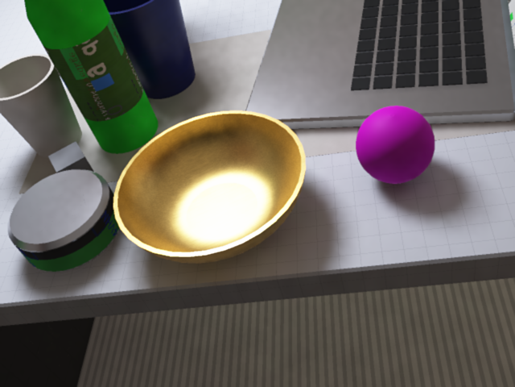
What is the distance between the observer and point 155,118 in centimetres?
55.4

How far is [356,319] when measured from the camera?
1065mm

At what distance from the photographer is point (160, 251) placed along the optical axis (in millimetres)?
390

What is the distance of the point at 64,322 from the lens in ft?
3.576

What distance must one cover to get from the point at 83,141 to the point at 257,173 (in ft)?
0.650

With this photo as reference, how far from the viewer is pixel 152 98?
590 mm

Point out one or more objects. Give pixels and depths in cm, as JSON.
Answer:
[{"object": "cup", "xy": [38, 105], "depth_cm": 51.2}, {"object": "bowl", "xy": [211, 186], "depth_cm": 47.7}]

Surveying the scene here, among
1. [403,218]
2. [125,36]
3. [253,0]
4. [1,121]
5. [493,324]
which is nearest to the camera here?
[403,218]

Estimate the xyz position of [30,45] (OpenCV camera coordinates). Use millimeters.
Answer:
(-284, -185, 731)

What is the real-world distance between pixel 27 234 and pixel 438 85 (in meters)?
0.350

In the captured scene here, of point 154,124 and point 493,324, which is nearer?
point 154,124

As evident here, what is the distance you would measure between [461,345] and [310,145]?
25.72 inches

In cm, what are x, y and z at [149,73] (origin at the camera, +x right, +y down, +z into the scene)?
(-10.4, -11.5, 55.9)

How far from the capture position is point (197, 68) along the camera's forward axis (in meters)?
0.608

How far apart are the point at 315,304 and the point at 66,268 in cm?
72.3

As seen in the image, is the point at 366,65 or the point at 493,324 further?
the point at 493,324

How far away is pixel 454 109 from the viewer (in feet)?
1.518

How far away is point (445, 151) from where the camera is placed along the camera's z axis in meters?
0.451
